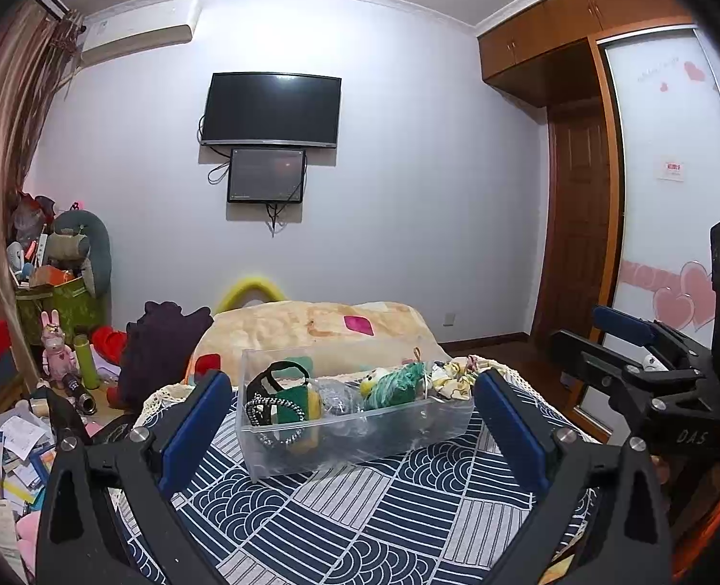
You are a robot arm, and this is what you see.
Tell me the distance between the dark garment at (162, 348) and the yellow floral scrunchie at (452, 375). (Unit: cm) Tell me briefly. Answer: Looks like 69.7 cm.
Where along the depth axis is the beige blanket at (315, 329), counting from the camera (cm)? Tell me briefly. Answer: It's roughly 80.8 cm from the lens.
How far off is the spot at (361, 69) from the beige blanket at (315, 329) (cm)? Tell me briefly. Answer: Straight line: 155.3 cm.
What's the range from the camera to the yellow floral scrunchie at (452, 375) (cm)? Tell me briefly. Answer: Around 28.4 cm.
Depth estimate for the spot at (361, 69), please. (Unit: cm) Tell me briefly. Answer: Looks like 139.3 cm.
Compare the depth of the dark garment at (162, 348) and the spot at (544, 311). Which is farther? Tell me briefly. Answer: The spot at (544, 311) lies farther out.
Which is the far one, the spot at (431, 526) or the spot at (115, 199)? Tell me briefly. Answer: The more distant is the spot at (115, 199).
